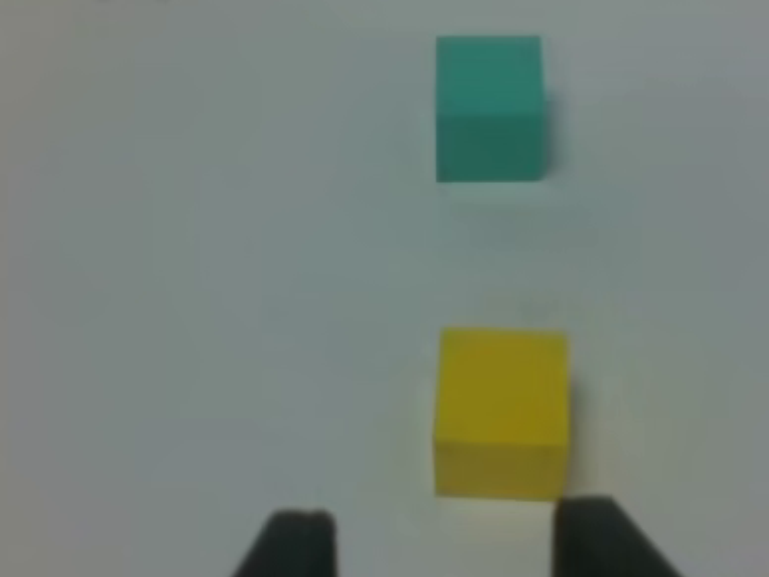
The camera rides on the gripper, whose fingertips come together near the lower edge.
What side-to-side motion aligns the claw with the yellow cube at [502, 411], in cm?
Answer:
3 cm to the right
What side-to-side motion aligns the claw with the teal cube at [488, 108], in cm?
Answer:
3 cm to the right
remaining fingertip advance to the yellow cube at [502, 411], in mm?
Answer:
Roughly 202 mm
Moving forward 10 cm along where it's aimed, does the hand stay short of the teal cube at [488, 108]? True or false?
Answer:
True
